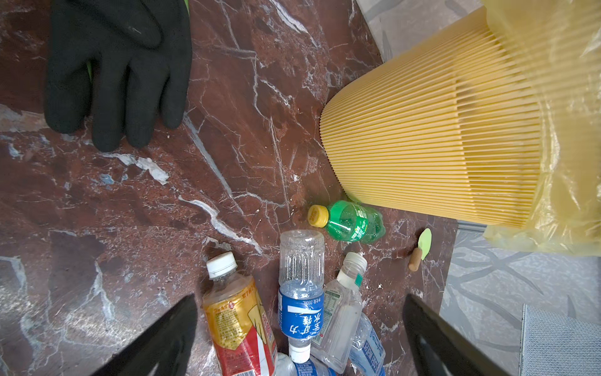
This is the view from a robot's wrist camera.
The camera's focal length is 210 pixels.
If the arm must stay on the far side of the black glove at (120, 71) from the orange-labelled bottle at (237, 322), which side of the black glove at (120, 71) should it be on, left or right?
left
To make the orange-labelled bottle at (237, 322)'s bounding box enclose the black glove at (120, 71) as well, do you extend it on the left or right side?
left
